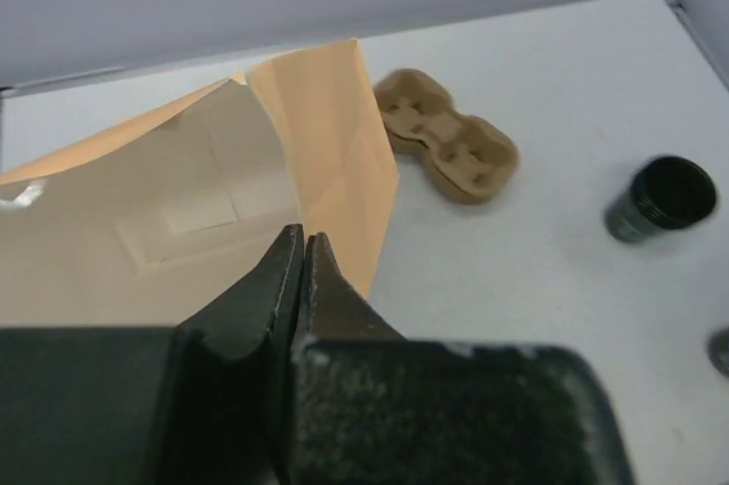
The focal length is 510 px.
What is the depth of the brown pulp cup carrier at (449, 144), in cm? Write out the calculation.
Actual span ≈ 20.9 cm
Edge pixels: (377, 88), (503, 186)
Span in pixels = √((503 − 377)² + (186 − 88)²) = 160 px
Depth = focal length × actual span ÷ span in pixels = 510 × 20.9 ÷ 160 = 66.6 cm
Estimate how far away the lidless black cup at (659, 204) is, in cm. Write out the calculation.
Actual span ≈ 8.1 cm
Edge pixels: (649, 164), (667, 231)
Span in pixels = √((667 − 649)² + (231 − 164)²) = 69 px
Depth = focal length × actual span ÷ span in pixels = 510 × 8.1 ÷ 69 = 59.9 cm
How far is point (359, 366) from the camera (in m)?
0.032
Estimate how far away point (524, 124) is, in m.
0.755
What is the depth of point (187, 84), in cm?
78.3
